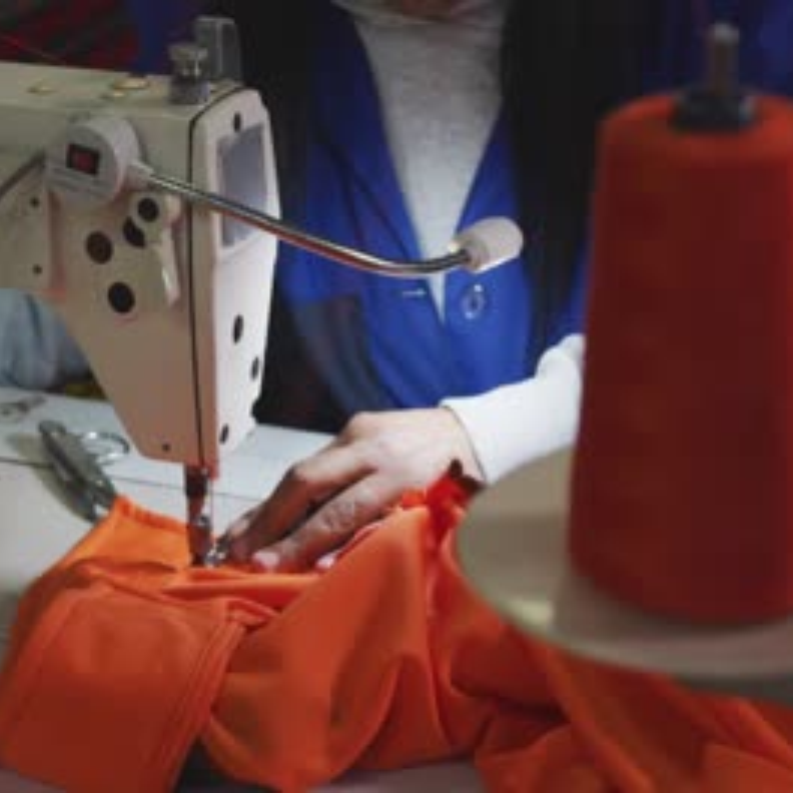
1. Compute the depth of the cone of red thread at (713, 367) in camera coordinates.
29.8 inches
